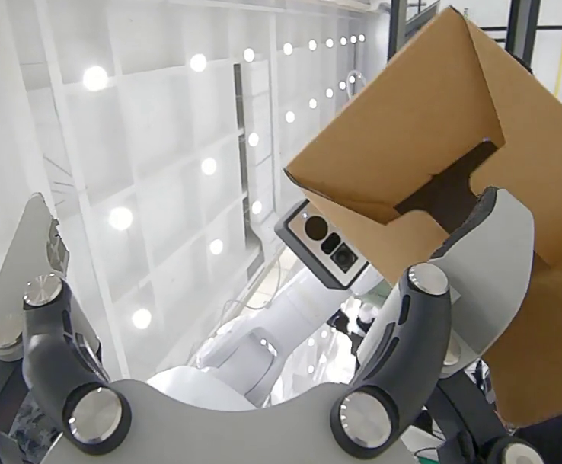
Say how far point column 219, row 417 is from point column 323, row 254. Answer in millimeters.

218 millimeters

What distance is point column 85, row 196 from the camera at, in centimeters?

341.1 centimeters

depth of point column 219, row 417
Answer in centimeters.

6.6 centimeters

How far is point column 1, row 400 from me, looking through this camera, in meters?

0.078 meters

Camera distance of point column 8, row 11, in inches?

99.2 inches

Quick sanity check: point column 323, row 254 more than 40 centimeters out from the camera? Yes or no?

no

